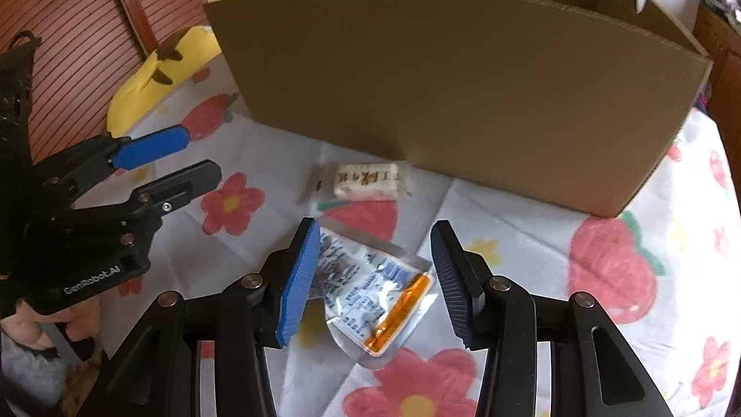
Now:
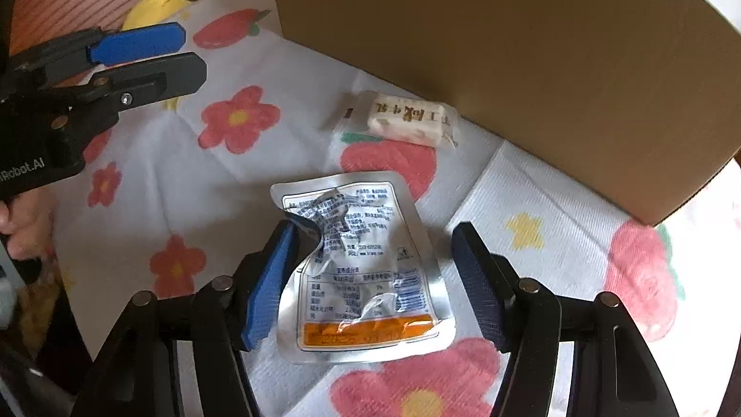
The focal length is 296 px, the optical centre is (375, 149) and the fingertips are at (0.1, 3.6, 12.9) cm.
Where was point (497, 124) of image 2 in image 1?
[447, 166]
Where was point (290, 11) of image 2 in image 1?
[256, 99]
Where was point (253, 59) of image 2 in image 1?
[233, 147]
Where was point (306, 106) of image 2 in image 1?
[283, 184]
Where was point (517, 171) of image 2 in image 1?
[470, 203]
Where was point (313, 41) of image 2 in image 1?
[280, 121]
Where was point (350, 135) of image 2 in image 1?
[323, 204]
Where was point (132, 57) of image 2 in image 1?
[146, 161]
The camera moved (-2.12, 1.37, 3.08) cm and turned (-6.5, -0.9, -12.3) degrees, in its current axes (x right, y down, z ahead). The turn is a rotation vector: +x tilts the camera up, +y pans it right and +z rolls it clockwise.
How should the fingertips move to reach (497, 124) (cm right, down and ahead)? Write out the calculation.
Match in image 1: (447, 166)
Lens distortion: too large to triangulate
Estimated depth ≈ 15.2 cm
Right of the camera ≈ 6.7 cm
Down from the camera ≈ -1.3 cm
Offset = (right, down, depth) - fingertips = (6.7, -1.3, 15.2) - (0.1, 3.6, 12.9) = (6.6, -4.9, 2.3) cm
Between the fingers? no
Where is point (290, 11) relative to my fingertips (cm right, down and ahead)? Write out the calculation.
Match in image 1: (256, 99)
Lens distortion: too large to triangulate
Estimated depth ≈ 19.1 cm
Right of the camera ≈ -6.1 cm
Down from the camera ≈ -10.0 cm
Offset = (right, down, depth) - fingertips = (-6.1, -10.0, 19.1) - (0.1, 3.6, 12.9) = (-6.2, -13.6, 6.2) cm
Between the fingers? no
